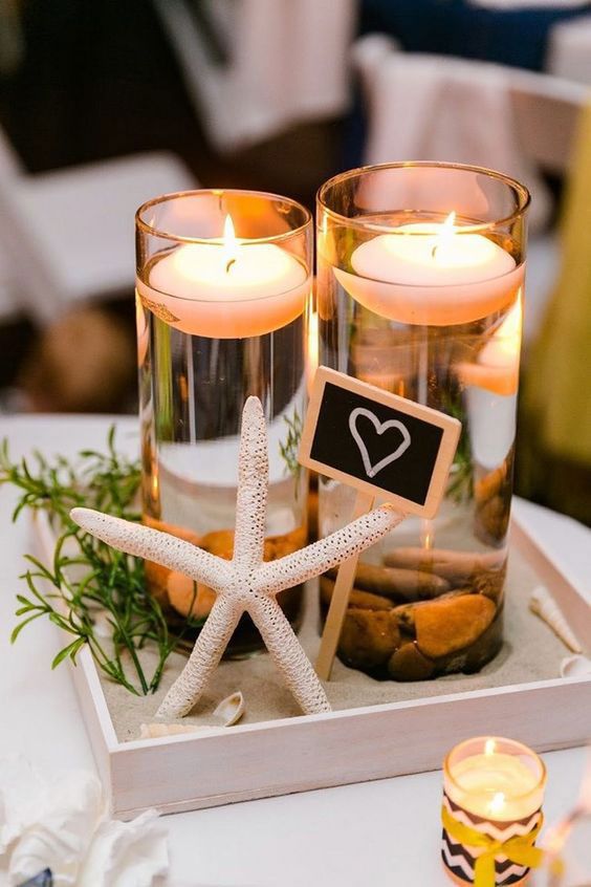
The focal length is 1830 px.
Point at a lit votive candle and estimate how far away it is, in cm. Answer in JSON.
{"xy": [433, 274], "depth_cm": 76.0}
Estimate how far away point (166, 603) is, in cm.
83.7
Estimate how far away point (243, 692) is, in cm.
80.2
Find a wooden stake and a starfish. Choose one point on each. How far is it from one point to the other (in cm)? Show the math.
Wooden stake: pixel (340, 600), depth ≈ 79.3 cm
Starfish: pixel (244, 574), depth ≈ 75.1 cm
Gap across the image ≈ 4.3 cm
Depth gap = 79.3 - 75.1 = 4.2 cm
Distance = sqrt(gap across the image^2 + depth gap^2) = sqrt(4.3^2 + 4.2^2) = 6.0 cm
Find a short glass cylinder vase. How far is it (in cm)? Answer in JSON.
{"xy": [446, 360], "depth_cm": 77.9}
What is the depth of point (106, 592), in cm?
84.0
